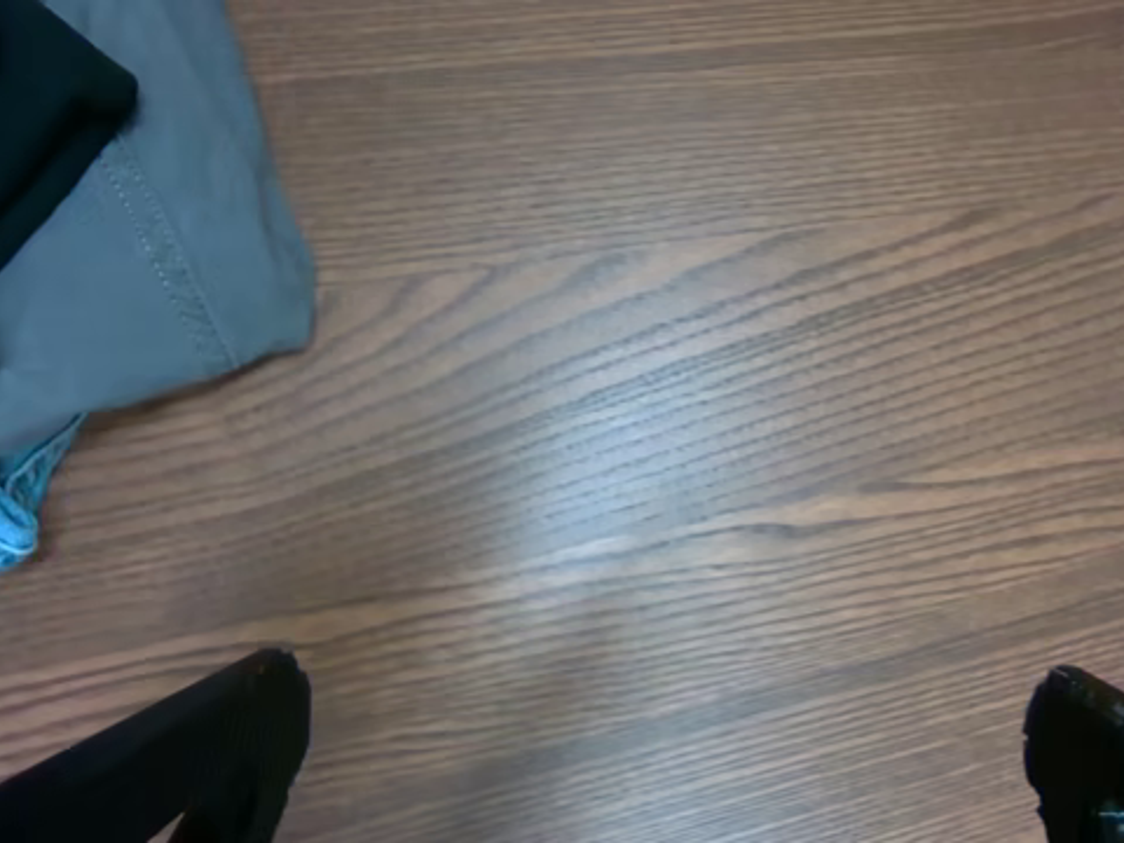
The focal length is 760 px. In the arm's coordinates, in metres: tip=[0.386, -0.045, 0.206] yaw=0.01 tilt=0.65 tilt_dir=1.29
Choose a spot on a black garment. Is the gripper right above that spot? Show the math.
Black garment: pixel (26, 94)
Where the gripper would land: (554, 591)
Error right in the image ≈ -0.157 m
Error up in the image ≈ 0.142 m
Image right, in the arm's axes = (cos(yaw), sin(yaw)) = (cos(0.01), sin(0.01)) = (1.000, 0.010)
Image up, in the arm's axes = (-sin(yaw), cos(yaw)) = (-0.010, 1.000)
Move = error right × image right + error up × image up = -0.157 × (1.000, 0.010) + 0.142 × (-0.010, 1.000) = (-0.158, 0.140) m
New position = tip + move = (0.386, -0.045) + (-0.158, 0.140) = (0.228, 0.095) m
Length of the move = √((-0.158)² + 0.140²) = 0.211 m
Lined up (within 0.02 m)? 0.211 ≥ 0.02, so no
